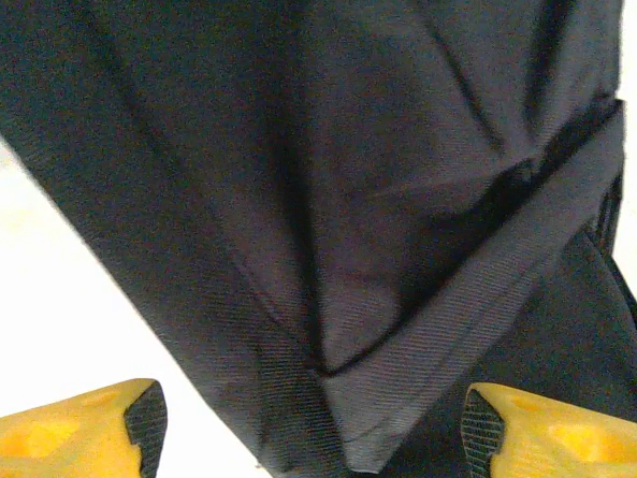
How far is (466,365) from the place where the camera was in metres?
0.143

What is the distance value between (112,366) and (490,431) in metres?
0.193

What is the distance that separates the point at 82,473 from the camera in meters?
0.061

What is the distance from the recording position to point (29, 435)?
0.070 meters

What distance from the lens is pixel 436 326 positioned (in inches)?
5.23

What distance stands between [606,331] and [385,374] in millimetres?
193

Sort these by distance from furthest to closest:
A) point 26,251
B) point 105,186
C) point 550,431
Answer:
point 26,251, point 105,186, point 550,431

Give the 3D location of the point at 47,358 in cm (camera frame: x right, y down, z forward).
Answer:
(-12.8, 5.6, 19.4)

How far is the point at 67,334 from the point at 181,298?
12.5cm

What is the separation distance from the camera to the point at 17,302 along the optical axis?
0.183 meters

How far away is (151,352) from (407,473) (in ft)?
0.465

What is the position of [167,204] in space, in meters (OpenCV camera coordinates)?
(-0.039, -0.009, 0.109)

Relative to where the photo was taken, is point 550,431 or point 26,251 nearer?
point 550,431

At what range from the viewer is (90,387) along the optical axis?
0.681 feet

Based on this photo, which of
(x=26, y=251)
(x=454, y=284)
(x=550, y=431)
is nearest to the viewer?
(x=550, y=431)

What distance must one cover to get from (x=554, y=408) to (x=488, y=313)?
0.070 meters

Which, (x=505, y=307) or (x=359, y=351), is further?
(x=505, y=307)

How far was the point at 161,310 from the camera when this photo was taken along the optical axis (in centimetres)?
10.8

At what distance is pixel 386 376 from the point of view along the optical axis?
0.124m

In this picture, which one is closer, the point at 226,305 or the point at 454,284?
the point at 226,305

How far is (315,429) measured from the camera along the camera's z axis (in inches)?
4.86

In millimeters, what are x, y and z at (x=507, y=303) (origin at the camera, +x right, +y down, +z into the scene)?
(68, 23, 152)

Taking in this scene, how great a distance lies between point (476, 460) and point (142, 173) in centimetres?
10.2
